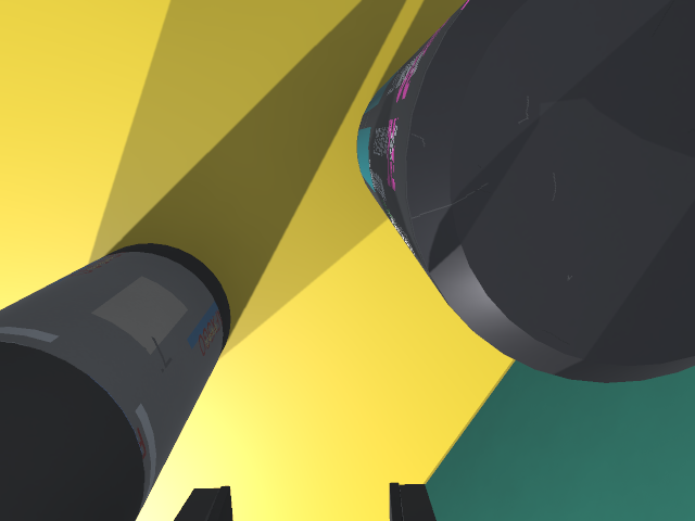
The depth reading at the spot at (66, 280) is 14.5 centimetres.
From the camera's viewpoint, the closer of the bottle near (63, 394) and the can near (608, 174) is the can.
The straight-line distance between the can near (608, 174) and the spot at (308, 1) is 14.6 centimetres.
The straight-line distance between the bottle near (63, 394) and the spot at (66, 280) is 5.8 centimetres.
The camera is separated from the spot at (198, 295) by 17.1 centimetres.
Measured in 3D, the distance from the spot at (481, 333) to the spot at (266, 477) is 17.5 centimetres.
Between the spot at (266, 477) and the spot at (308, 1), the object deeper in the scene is the spot at (266, 477).
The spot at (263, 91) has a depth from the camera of 18.2 centimetres.
